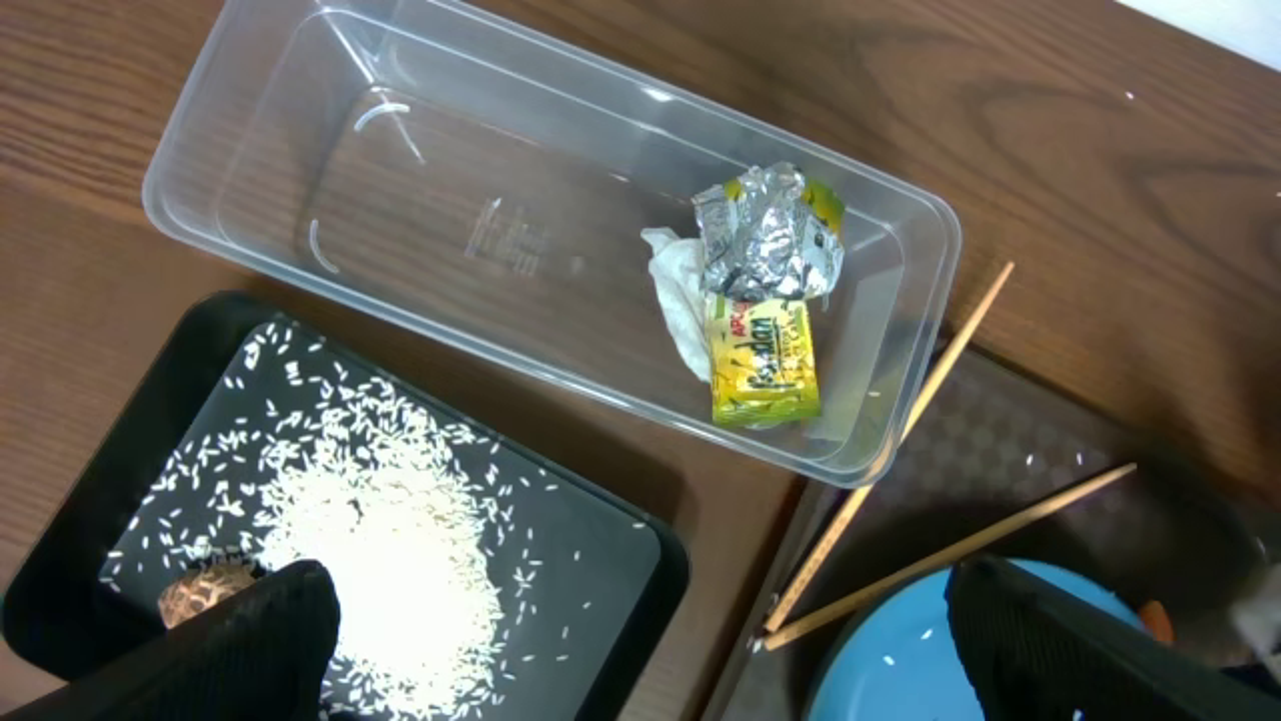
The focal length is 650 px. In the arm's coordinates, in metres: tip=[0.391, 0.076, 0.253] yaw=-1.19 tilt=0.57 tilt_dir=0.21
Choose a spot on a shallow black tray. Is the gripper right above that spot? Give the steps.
Shallow black tray: at (73, 623)
Spot straight below the gripper: (590, 476)
Error right in the image ≈ -0.249 m
Error up in the image ≈ -0.071 m
Image right, in the arm's axes = (cos(yaw), sin(yaw)) = (cos(-1.19), sin(-1.19)) = (0.372, -0.928)
Image up, in the arm's axes = (-sin(yaw), cos(yaw)) = (0.928, 0.372)
Move = error right × image right + error up × image up = -0.249 × (0.372, -0.928) + (-0.071) × (0.928, 0.372) = (-0.159, 0.205) m
Goal = tip + move = (0.391, 0.076) + (-0.159, 0.205) = (0.232, 0.281) m
Distance to move = √((-0.159)² + 0.205²) = 0.259 m
Lined up (within 0.02 m)? 0.259 ≥ 0.02, so no
